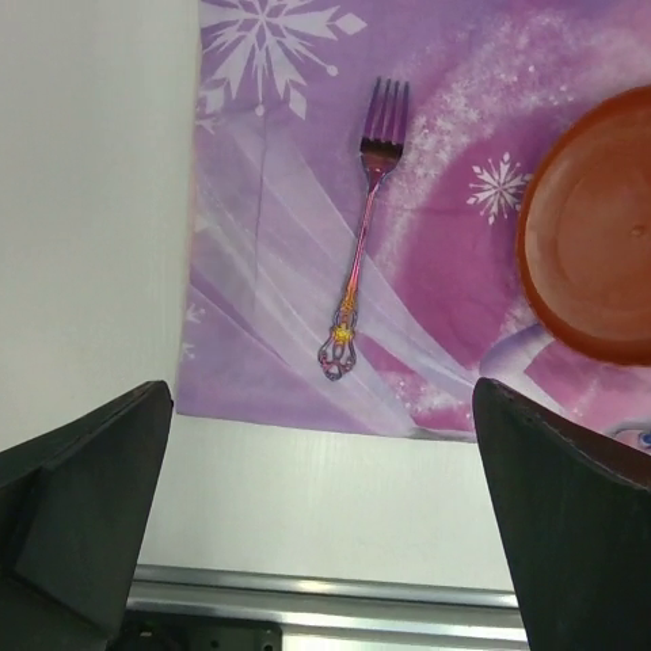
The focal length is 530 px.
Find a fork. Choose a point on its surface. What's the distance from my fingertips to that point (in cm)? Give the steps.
Where the fingertips would meet: pixel (319, 394), depth ≈ 14.9 cm
Fork: pixel (383, 141), depth ≈ 33.9 cm
Ahead = object depth - fingertip depth = 33.9 - 14.9 = 19.0 cm
Right of the fingertips ≈ 4.2 cm
Down from the fingertips ≈ -13.8 cm
Straight-line distance = √(ahead² + right² + down²) = √(19.0² + 4.2² + (-13.8)²) = 23.9 cm
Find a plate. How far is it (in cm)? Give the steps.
Location: (629, 229)
Edge pixels: (629, 91), (629, 364)
Size in the image = 364 - 91 = 273 px
Real size ≈ 17.0 cm
Distance = focal length × real size / size in the image = 530 × 17.0 / 273 = 33.0 cm
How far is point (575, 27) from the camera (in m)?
0.331
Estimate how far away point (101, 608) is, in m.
0.105
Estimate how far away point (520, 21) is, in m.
0.332
